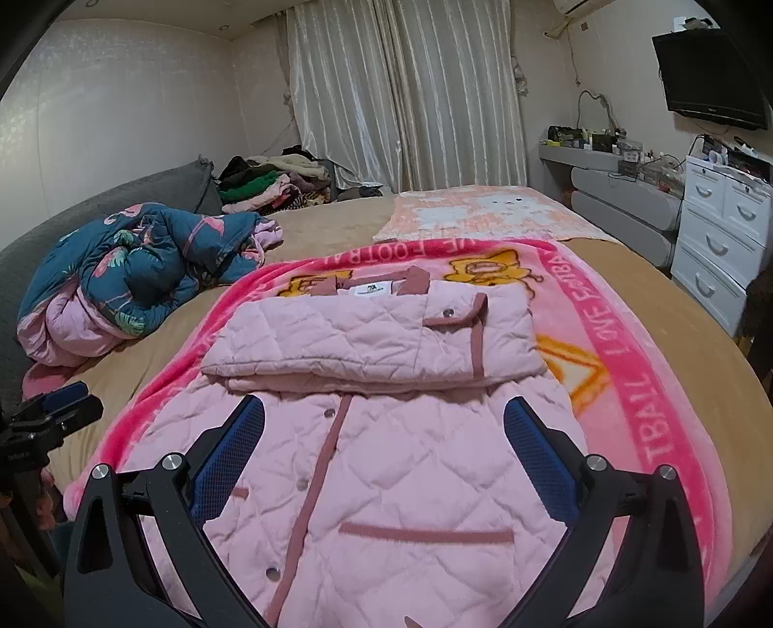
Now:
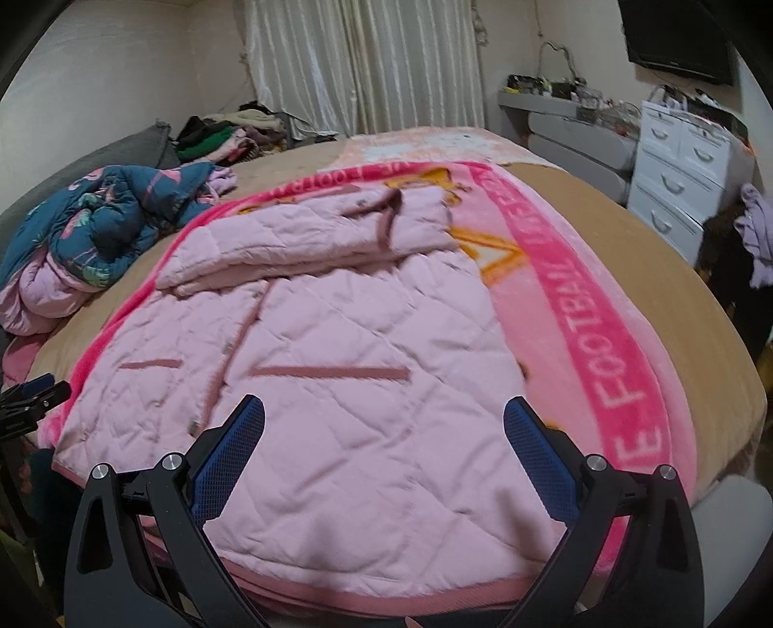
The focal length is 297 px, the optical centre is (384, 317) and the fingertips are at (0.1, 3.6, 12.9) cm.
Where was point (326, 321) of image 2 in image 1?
[419, 467]
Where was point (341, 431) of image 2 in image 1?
[449, 596]
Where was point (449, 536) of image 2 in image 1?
out of view
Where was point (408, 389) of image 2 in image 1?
[513, 551]
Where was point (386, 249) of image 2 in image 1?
[481, 378]
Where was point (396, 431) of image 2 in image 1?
[503, 593]
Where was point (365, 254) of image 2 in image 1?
[456, 382]
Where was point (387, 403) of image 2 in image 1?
[495, 568]
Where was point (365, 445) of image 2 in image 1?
[474, 607]
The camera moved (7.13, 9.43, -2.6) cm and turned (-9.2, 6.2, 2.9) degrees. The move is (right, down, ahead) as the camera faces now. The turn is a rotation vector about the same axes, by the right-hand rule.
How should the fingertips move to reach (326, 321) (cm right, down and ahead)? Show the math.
In image 1: (419, 467)
Lens distortion: too large to triangulate
Depth by eye: about 29.7 cm
Right of the camera = (x - centre x) * depth / focal length = (326 - 384) * 29.7 / 297 = -5.8 cm
Down from the camera = (y - centre y) * depth / focal length = (321 - 317) * 29.7 / 297 = 0.4 cm
From the fingertips = (right, down, depth) - fingertips = (-5.8, 0.4, 29.7) - (0.1, 3.6, 12.9) = (-5.9, -3.2, 16.8) cm
Between the fingers? no
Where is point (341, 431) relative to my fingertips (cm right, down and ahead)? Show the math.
In image 1: (449, 596)
Lens distortion: too large to triangulate
Depth by eye: about 19.7 cm
Right of the camera: about -3.0 cm
Down from the camera: about 8.0 cm
From the fingertips = (right, down, depth) - fingertips = (-3.0, 8.0, 19.7) - (0.1, 3.6, 12.9) = (-3.1, 4.4, 6.8) cm
Between the fingers? no
